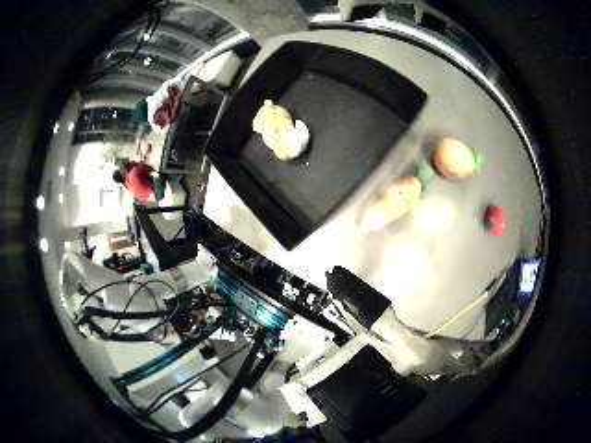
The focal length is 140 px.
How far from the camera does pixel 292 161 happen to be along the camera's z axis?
1.196 ft

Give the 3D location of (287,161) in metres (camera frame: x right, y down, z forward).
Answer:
(-0.016, -0.159, 0.371)

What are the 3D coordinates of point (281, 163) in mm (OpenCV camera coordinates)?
(-32, -156, 379)

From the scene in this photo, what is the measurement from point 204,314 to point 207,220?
0.97 meters

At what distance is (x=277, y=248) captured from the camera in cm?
42.9

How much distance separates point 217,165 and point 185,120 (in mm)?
2667

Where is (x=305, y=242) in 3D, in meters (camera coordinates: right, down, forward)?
(0.036, 0.070, 0.390)

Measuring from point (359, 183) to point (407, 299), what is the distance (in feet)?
1.20

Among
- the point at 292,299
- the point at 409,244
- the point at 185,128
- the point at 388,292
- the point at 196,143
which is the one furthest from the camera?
the point at 185,128

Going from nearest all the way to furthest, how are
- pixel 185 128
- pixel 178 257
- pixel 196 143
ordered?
1. pixel 178 257
2. pixel 196 143
3. pixel 185 128

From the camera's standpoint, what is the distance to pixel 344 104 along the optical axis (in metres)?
0.28

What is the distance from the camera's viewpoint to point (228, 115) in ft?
0.99

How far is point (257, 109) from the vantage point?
343mm

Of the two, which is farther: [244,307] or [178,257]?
[178,257]

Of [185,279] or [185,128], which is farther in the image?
[185,128]

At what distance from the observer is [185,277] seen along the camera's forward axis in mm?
393

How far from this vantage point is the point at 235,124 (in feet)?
1.11

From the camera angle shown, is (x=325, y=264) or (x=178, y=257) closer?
(x=325, y=264)

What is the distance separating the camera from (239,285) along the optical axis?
0.45m

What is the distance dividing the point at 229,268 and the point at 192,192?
1.78 metres

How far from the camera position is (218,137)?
0.33 meters

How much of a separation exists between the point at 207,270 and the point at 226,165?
402 millimetres

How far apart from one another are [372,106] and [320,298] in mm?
907
